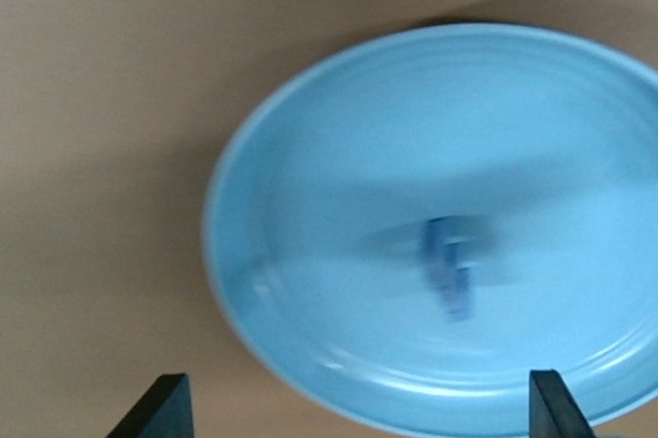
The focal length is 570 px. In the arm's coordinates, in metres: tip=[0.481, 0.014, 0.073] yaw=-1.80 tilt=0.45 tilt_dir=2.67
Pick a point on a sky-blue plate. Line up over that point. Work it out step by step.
Sky-blue plate: pixel (635, 304)
Where the gripper would land: (391, 226)
Gap right in the image ≈ 0.100 m
Gap up in the image ≈ -0.031 m
Image right, in the arm's axes = (cos(yaw), sin(yaw)) = (cos(-1.80), sin(-1.80)) = (-0.227, -0.974)
Image up, in the arm's axes = (-sin(yaw), cos(yaw)) = (0.974, -0.227)
Move = gap right × image right + gap up × image up = 0.100 × (-0.227, -0.974) + (-0.031) × (0.974, -0.227) = (-0.053, -0.090) m
New position = tip + move = (0.481, 0.014) + (-0.053, -0.090) = (0.428, -0.076) m
Distance to move = √((-0.053)² + (-0.090)²) = 0.104 m
Already lined up (within 0.02 m)? 0.104 ≥ 0.02, so no
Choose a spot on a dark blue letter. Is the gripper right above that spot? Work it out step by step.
Dark blue letter: pixel (448, 261)
Where the gripper would land: (391, 226)
Gap right in the image ≈ 0.024 m
Gap up in the image ≈ -0.014 m
Image right, in the arm's axes = (cos(yaw), sin(yaw)) = (cos(-1.80), sin(-1.80)) = (-0.227, -0.974)
Image up, in the arm's axes = (-sin(yaw), cos(yaw)) = (0.974, -0.227)
Move = gap right × image right + gap up × image up = 0.024 × (-0.227, -0.974) + (-0.014) × (0.974, -0.227) = (-0.019, -0.020) m
New position = tip + move = (0.481, 0.014) + (-0.019, -0.020) = (0.462, -0.006) m
Distance to move = √((-0.019)² + (-0.020)²) = 0.028 m
Lined up (within 0.02 m)? 0.028 ≥ 0.02, so no
